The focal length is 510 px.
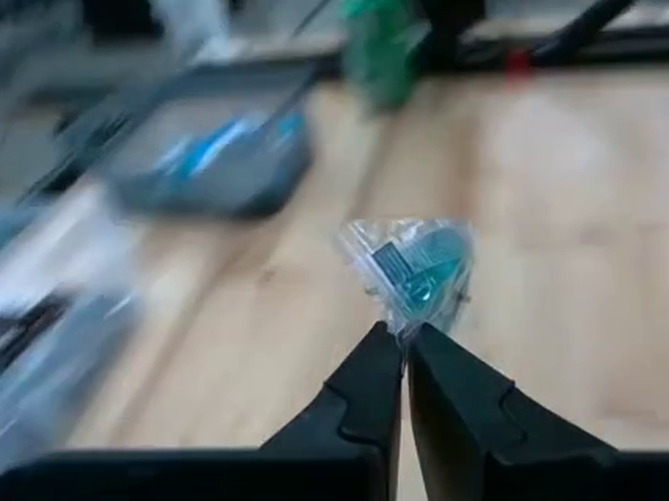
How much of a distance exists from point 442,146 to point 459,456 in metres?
0.430

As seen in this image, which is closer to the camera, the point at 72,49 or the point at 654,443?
the point at 654,443

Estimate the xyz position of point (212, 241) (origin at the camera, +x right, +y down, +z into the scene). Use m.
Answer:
(-0.101, -0.007, 0.427)

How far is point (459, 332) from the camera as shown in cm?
30.4

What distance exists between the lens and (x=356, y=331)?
1.054ft

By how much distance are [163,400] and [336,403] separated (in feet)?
0.892

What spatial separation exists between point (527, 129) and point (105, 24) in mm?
4238

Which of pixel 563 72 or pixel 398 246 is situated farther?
pixel 563 72

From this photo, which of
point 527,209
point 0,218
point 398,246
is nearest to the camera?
point 398,246

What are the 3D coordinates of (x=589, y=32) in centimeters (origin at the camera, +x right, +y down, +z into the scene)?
(26.5, -22.7, 51.3)

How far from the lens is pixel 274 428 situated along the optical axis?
0.279m

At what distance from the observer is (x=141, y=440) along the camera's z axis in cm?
29.1

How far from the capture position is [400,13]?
0.488 meters

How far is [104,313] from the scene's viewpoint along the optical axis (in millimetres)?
359

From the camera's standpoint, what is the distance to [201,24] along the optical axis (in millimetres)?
3507

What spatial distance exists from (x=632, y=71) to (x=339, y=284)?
0.403 m

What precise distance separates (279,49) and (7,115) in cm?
335.3

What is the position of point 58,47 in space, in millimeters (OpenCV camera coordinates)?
(-2332, -1722, 4403)

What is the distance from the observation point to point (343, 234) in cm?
39.9

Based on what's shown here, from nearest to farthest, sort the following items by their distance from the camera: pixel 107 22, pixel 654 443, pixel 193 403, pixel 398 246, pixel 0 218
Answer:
1. pixel 398 246
2. pixel 654 443
3. pixel 193 403
4. pixel 0 218
5. pixel 107 22

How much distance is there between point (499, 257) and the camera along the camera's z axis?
1.134ft

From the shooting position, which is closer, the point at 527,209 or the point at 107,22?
the point at 527,209

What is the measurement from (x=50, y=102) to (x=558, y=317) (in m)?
3.818
